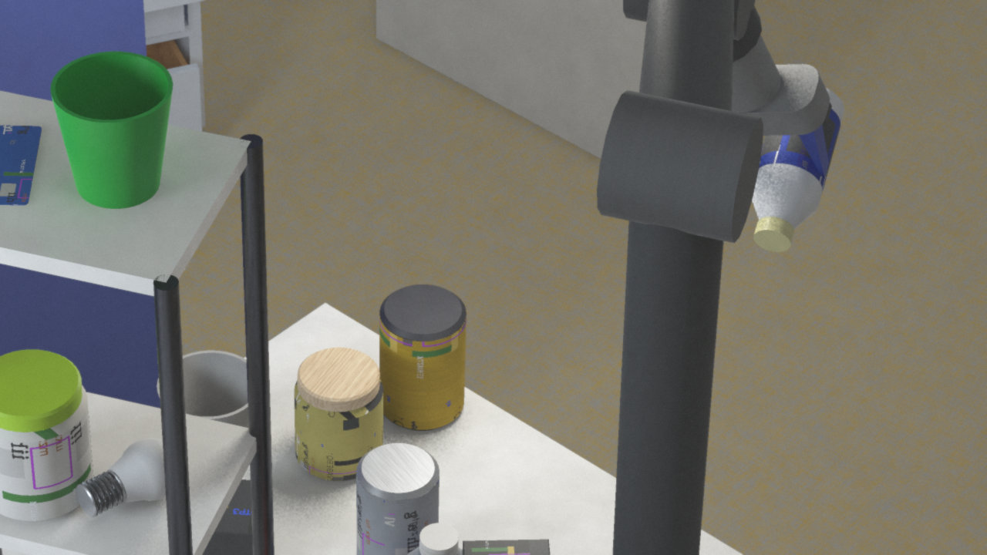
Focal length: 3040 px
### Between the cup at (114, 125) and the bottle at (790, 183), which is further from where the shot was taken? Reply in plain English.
My answer is the bottle.

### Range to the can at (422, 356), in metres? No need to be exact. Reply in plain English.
That's 2.6 metres.

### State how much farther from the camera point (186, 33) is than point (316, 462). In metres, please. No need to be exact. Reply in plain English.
Looks like 1.5 metres.

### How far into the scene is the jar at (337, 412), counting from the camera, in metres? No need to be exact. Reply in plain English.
The depth is 2.5 metres.

